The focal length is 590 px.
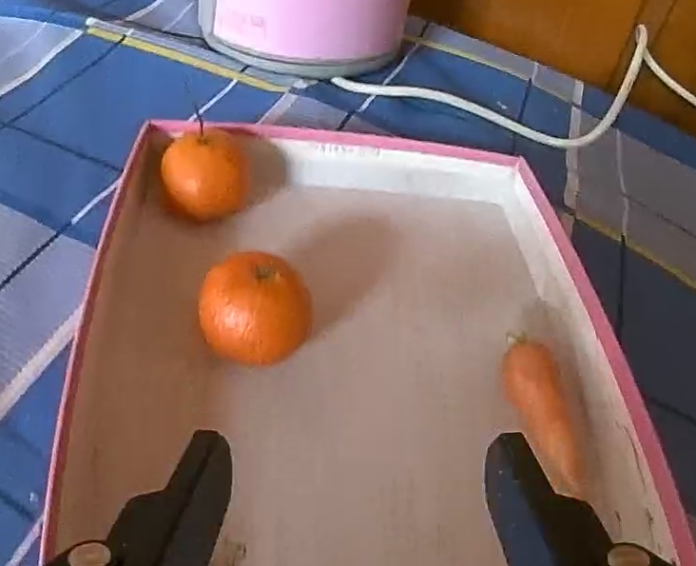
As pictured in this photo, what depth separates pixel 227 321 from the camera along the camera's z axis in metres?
0.19

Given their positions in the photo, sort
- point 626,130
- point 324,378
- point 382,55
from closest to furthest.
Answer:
point 324,378 < point 382,55 < point 626,130

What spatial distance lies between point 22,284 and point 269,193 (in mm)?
121

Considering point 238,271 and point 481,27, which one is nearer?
point 238,271

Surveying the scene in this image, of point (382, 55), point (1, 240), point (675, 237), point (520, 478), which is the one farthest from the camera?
point (382, 55)

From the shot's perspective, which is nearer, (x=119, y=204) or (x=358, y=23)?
(x=119, y=204)

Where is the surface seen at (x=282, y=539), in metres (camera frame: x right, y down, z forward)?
(-0.020, 0.078, 0.165)

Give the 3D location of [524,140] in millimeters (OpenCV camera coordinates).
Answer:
(115, -93, 363)

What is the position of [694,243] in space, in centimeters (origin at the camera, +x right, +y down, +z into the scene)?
(22.8, -2.6, 33.7)

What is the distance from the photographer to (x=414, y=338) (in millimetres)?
229

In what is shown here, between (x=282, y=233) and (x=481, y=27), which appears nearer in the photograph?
(x=282, y=233)

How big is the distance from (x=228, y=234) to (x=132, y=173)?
5.0 centimetres

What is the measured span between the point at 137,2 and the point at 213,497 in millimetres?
453

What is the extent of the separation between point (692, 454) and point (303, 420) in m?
0.17

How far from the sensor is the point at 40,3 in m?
0.39

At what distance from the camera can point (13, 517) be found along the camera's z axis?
0.490ft

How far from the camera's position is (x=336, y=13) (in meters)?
0.33

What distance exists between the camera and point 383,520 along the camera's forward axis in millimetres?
175

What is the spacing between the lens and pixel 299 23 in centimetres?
33.3

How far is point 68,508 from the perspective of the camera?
0.466 ft

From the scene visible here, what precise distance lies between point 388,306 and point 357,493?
3.26 inches

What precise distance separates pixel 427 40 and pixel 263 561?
405 millimetres

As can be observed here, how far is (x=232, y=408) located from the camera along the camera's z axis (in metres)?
0.19
